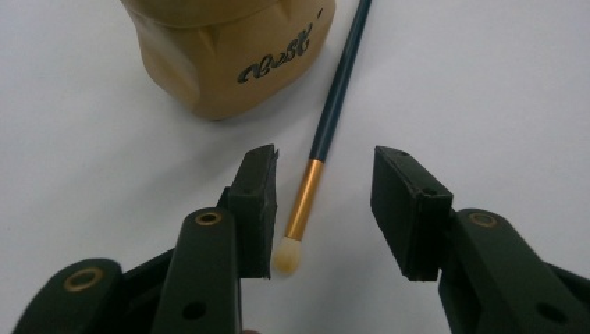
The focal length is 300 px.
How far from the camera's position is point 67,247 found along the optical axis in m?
0.129

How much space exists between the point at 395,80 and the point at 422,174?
3.09 inches

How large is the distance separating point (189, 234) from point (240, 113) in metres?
0.077

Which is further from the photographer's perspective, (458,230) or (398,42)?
(398,42)

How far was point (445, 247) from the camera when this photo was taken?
0.240 feet

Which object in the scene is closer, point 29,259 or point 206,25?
point 206,25

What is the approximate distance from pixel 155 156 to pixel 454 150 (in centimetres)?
13.6

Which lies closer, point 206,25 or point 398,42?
point 206,25

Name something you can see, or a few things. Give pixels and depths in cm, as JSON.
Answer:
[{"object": "tan cup", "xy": [221, 56], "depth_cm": 9.5}, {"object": "thin dark brush", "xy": [334, 105], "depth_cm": 13.7}]

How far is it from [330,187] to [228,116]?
0.054 meters

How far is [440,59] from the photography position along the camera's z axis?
0.482 feet

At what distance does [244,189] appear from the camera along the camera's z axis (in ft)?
0.251

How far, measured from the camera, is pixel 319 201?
5.20 inches

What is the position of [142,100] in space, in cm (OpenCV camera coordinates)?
(-7.2, -3.2, 14.3)

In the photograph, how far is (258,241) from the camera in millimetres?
76

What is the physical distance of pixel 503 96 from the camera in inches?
5.60

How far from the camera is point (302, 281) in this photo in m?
0.125

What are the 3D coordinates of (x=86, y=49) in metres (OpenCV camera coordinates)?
(-0.104, -0.059, 0.150)
